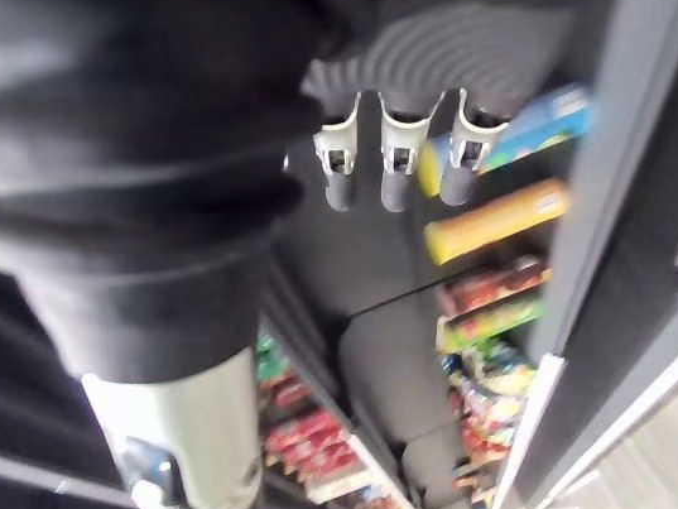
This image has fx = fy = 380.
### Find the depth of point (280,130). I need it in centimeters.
6.8cm.

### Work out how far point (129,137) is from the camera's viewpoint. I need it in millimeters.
54mm.

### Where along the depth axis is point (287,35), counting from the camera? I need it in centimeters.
6.3cm.

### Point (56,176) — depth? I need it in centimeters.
5.6cm.

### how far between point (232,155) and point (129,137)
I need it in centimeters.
1.5cm.

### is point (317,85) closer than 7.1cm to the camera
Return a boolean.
False

